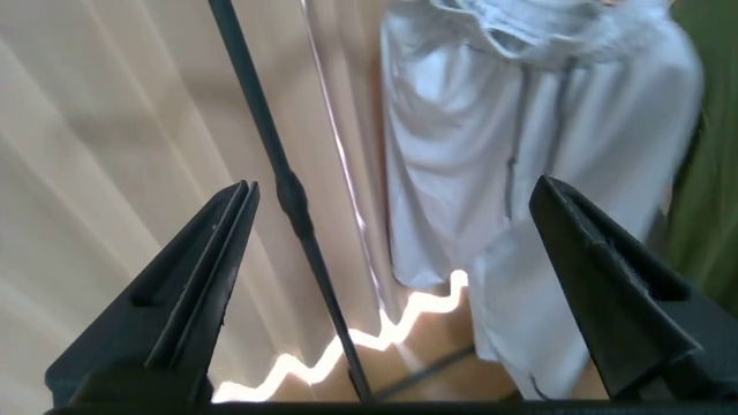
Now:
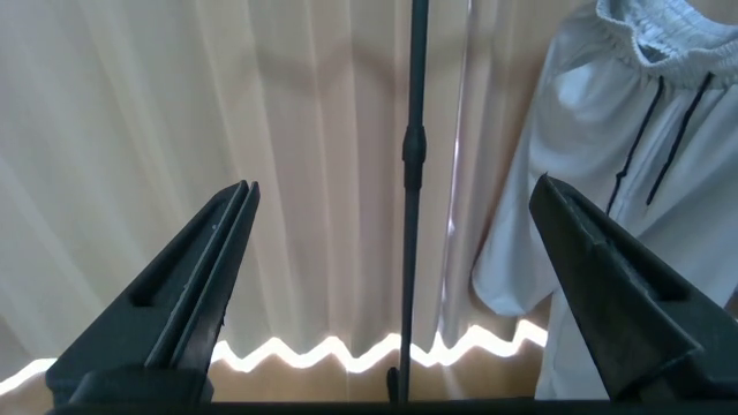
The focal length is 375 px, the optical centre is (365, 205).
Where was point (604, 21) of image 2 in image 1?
[440, 9]
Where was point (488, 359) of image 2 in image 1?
[435, 320]
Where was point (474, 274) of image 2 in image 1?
[397, 259]
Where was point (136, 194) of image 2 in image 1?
out of view
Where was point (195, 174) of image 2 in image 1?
[53, 271]
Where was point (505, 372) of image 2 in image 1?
[450, 326]
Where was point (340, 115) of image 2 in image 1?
[202, 157]
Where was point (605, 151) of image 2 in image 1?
[482, 133]
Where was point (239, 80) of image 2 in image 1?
[58, 156]
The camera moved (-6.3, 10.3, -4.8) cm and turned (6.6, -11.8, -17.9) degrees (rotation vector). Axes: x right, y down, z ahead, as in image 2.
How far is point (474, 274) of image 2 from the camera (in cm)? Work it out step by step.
Match in image 1: (397, 259)
Lens distortion: small
Without the rotation = (397, 259) rotated by (-6.6, 11.8, 17.9) degrees = (451, 326)
Disparity in y = 326 - 274 = 52 px
Pixels from centre = 326 - 205 = 121 px
Depth = (focal length · move down - pixels from centre · move ahead) / disparity = (375 · 10.3 - 121 · (-4.8)) / 52 = (3862.5 - (-580.8)) / 52 = 4443.3 / 52 = 85.4 cm
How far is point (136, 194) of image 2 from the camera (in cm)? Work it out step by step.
Match in image 1: out of view, so can't triangulate
Estimated depth ≈ 76.3 cm
